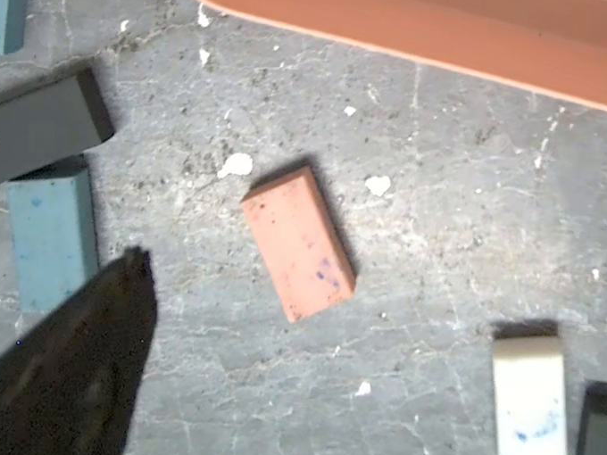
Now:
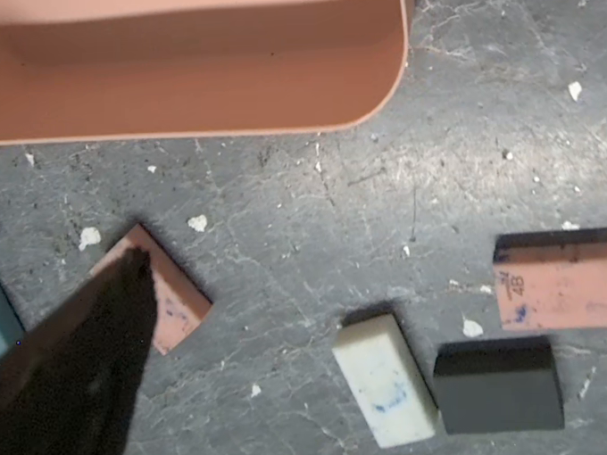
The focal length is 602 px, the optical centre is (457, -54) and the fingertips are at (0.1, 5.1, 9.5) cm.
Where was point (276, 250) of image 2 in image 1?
[454, 237]
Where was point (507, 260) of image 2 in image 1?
out of view
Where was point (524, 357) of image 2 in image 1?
out of view
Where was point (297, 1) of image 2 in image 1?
out of view
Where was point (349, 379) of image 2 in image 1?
[500, 397]
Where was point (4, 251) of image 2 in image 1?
[116, 152]
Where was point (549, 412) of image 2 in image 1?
out of view
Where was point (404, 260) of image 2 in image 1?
[589, 284]
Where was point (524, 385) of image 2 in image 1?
out of view
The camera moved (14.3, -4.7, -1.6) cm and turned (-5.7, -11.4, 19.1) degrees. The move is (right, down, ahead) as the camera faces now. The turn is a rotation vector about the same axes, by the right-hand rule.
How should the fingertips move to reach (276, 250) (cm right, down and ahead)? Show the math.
Match in image 1: (454, 237)
Lens distortion: small
With the camera's turn undone = (454, 237) rotated by (5.7, 11.4, -19.1) degrees = (657, 141)
Disparity in x = 657 − 276 = 381 px
Pixels from centre = 657 − 457 = 200 px
Depth = (focal length × move right − pixels from centre × move ahead) ÷ disparity = (602 × 14.3 − 200 × (-1.6)) ÷ 381 = (8608.6 − (-320)) ÷ 381 = 8928.6 ÷ 381 = 23.4 cm
Right of the camera ≈ -7.0 cm
Down from the camera ≈ 11.0 cm
Offset = (right, down, depth) − fingertips = (-7.0, 11.0, 23.4) − (0.1, 5.1, 9.5) = (-7.1, 5.9, 13.9) cm
Between the fingers? no
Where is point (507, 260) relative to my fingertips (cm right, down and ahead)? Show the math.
Match in image 1: out of view, so can't triangulate
Depth by eye ≈ 21.2 cm
Right of the camera ≈ 1.8 cm
Down from the camera ≈ 10.3 cm
Offset = (right, down, depth) − fingertips = (1.8, 10.3, 21.2) − (0.1, 5.1, 9.5) = (1.7, 5.2, 11.7) cm
Between the fingers? no
